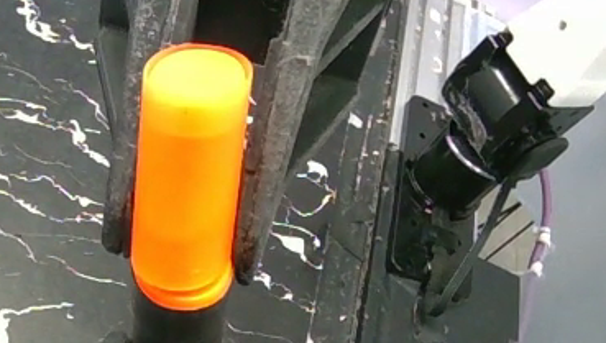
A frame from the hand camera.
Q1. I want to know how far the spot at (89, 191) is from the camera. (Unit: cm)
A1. 47.7 cm

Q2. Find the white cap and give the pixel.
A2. no white cap in this image

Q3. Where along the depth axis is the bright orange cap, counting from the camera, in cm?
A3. 9.6 cm

